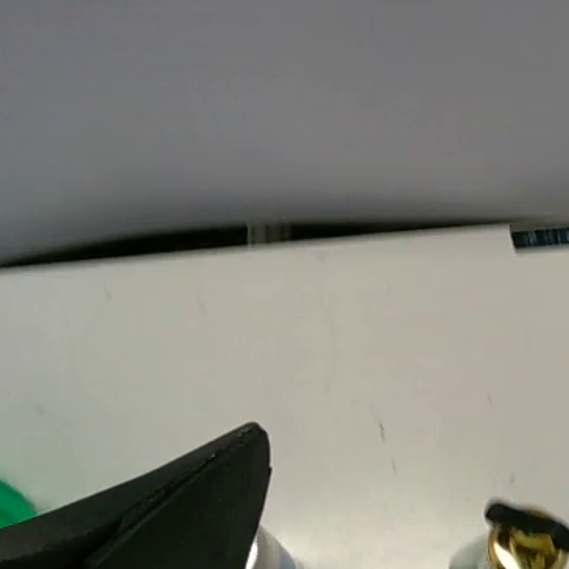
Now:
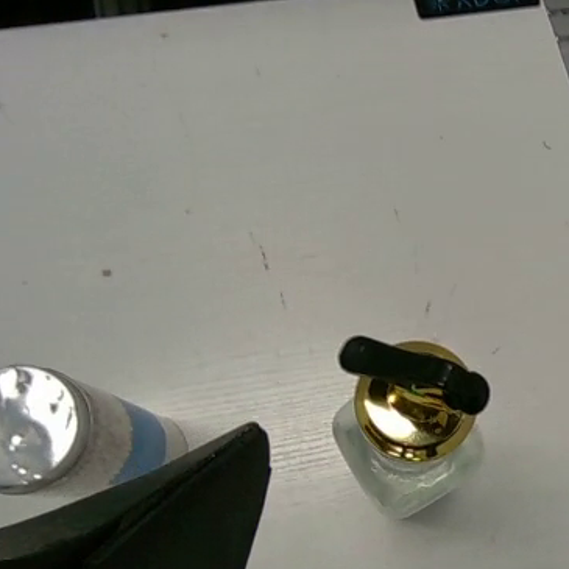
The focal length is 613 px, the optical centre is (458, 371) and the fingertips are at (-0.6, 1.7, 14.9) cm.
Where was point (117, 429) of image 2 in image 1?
[272, 561]
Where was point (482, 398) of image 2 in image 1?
out of view
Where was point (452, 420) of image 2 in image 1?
[550, 560]
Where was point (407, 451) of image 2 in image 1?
out of view
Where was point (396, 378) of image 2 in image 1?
[521, 524]
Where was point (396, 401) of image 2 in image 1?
[515, 544]
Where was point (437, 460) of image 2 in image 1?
out of view
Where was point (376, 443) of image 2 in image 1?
out of view
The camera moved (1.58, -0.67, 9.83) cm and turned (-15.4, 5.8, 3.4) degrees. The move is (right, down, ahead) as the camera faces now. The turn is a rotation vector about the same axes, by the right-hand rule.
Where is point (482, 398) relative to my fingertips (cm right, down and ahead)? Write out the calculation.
In image 1: out of view, so can't triangulate
Depth by eye: about 14.2 cm
Right of the camera = (x - centre x) * depth / focal length = (482 - 458) * 14.2 / 613 = 0.6 cm
Down from the camera = (y - centre y) * depth / focal length = (398 - 371) * 14.2 / 613 = 0.6 cm
Offset = (right, down, depth) - fingertips = (0.6, 0.6, 14.2) - (-0.6, 1.7, 14.9) = (1.2, -1.1, -0.7) cm
Between the fingers? maybe
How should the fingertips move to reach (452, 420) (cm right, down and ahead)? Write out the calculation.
In image 1: (550, 560)
Lens distortion: small
Corrected for the turn = (550, 560) rotated by (15.4, -5.8, -3.4) degrees = (490, 385)
Disparity in x = 490 - 452 = 38 px
Pixels from centre = 490 - 458 = 32 px
Depth = (focal length * move right - pixels from centre * move ahead) / disparity = (613 * 1.58 - 32 * 9.83) / 38 = (968.54 - 314.56) / 38 = 653.98 / 38 = 17.2 cm
Right of the camera = (x - centre x) * depth / focal length = (452 - 458) * 17.2 / 613 = -0.2 cm
Down from the camera = (y - centre y) * depth / focal length = (420 - 371) * 17.2 / 613 = 1.4 cm
Offset = (right, down, depth) - fingertips = (-0.2, 1.4, 17.2) - (-0.6, 1.7, 14.9) = (0.4, -0.3, 2.3) cm
Between the fingers? no
